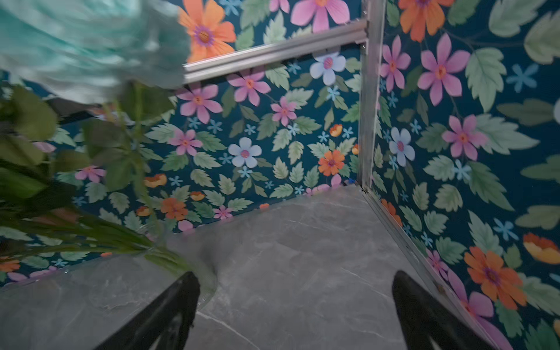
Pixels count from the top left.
How far should the hand move laterally to line up with the pale blue-white peony?
A: left by 10 centimeters
B: right by 10 centimeters
-> A
My hand camera: how far up or down to the pale blue-white peony from my aim?
A: down by 10 centimeters
B: up by 10 centimeters
-> B
